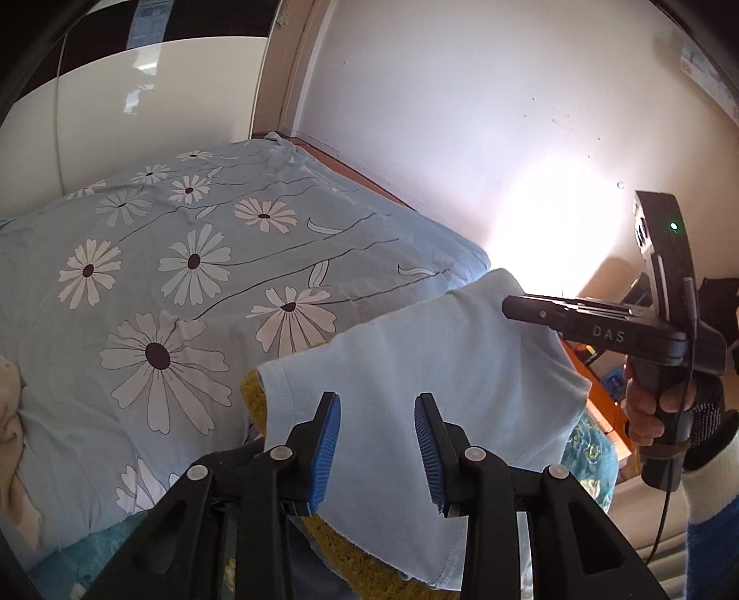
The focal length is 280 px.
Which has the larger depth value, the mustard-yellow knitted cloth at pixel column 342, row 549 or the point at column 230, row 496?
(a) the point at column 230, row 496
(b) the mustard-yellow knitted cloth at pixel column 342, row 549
b
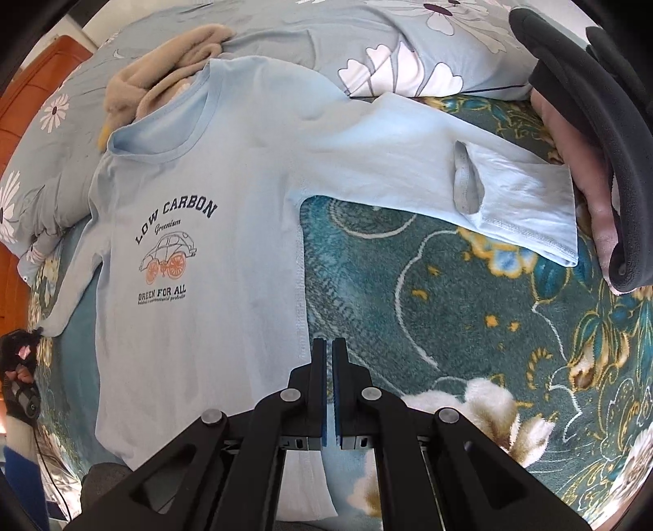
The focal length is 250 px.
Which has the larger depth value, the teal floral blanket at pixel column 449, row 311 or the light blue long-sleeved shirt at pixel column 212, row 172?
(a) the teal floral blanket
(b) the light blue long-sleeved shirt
b
